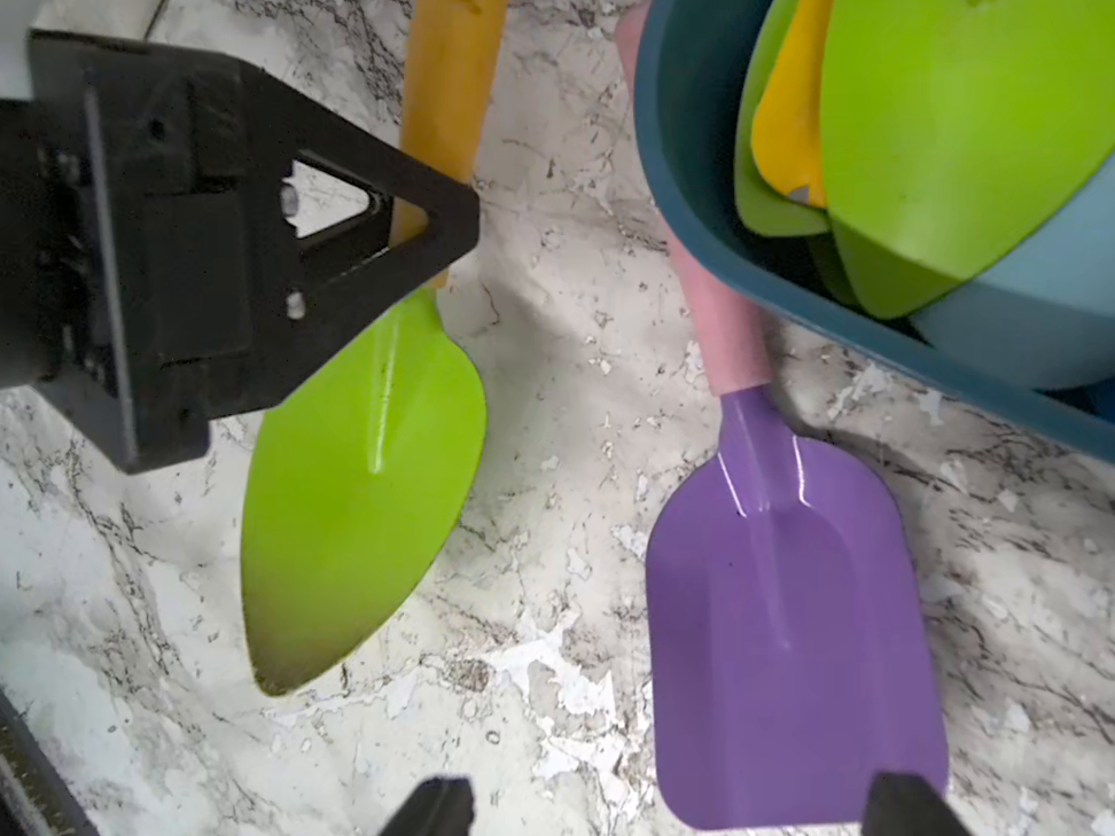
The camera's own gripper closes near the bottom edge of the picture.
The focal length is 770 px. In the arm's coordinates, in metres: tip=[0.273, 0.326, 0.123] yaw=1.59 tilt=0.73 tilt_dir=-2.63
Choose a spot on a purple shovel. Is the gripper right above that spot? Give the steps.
Purple shovel: pixel (792, 665)
Spot straight below the gripper: (816, 682)
Offset right in the image ≈ -0.007 m
Offset up in the image ≈ 0.003 m
Image right, in the arm's axes = (cos(yaw), sin(yaw)) = (cos(1.59), sin(1.59)) = (-0.019, 1.000)
Image up, in the arm's axes = (-sin(yaw), cos(yaw)) = (-1.000, -0.019)
Move = offset right × image right + offset up × image up = -0.007 × (-0.019, 1.000) + 0.003 × (-1.000, -0.019) = (-0.003, -0.007) m
Goal = tip + move = (0.273, 0.326) + (-0.003, -0.007) = (0.270, 0.319) m
Length of the move = √((-0.003)² + (-0.007)²) = 0.008 m
Lined up (within 0.02 m)? 0.008 < 0.02, so yes
